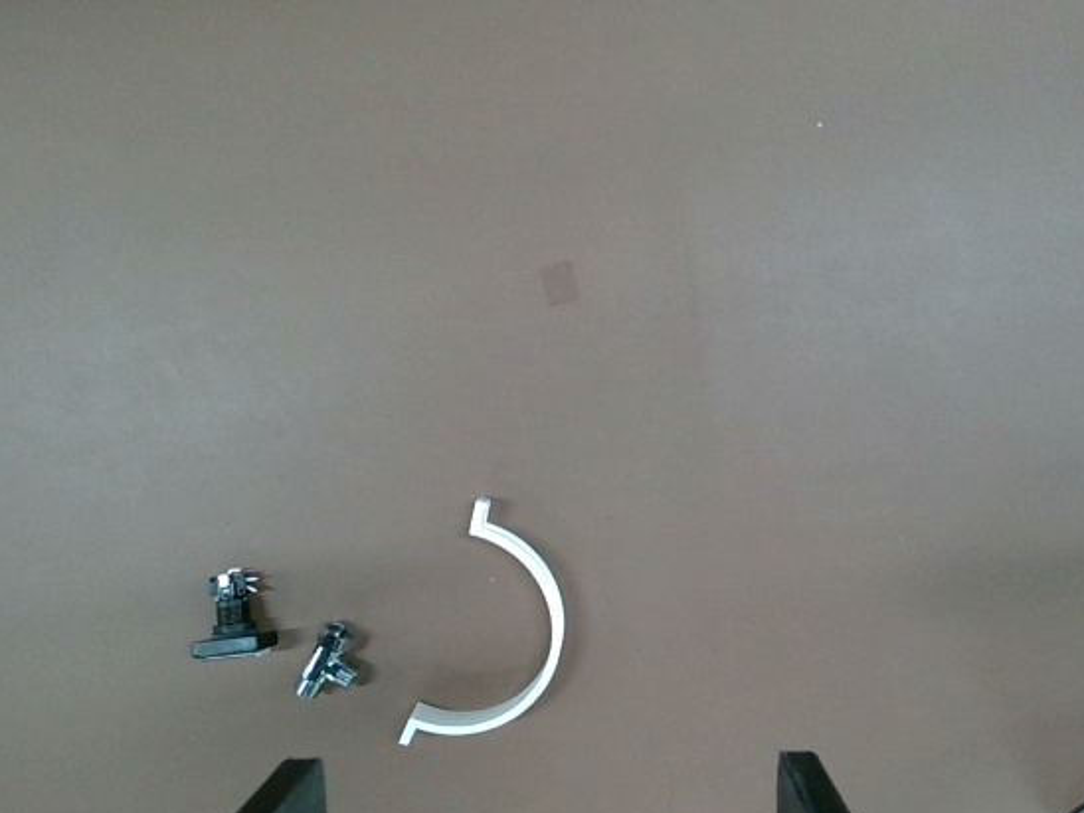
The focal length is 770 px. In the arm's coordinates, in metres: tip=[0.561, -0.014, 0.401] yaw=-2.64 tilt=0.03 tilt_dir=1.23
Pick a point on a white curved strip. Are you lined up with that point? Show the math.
White curved strip: pixel (432, 721)
Spot straight below the gripper: (603, 507)
Gap right in the picture ≈ -0.132 m
Gap up in the picture ≈ -0.159 m
Picture right, in the arm's axes = (cos(yaw), sin(yaw)) = (cos(-2.64), sin(-2.64)) = (-0.877, -0.481)
Picture up, in the arm's axes = (-sin(yaw), cos(yaw)) = (0.481, -0.877)
Move = gap right × picture right + gap up × picture up = -0.132 × (-0.877, -0.481) + (-0.159) × (0.481, -0.877) = (0.039, 0.203) m
Target = tip + move = (0.561, -0.014) + (0.039, 0.203) = (0.600, 0.189) m
Distance to move = √(0.039² + 0.203²) = 0.207 m
Lined up (within 0.02 m)? 0.207 ≥ 0.02, so no
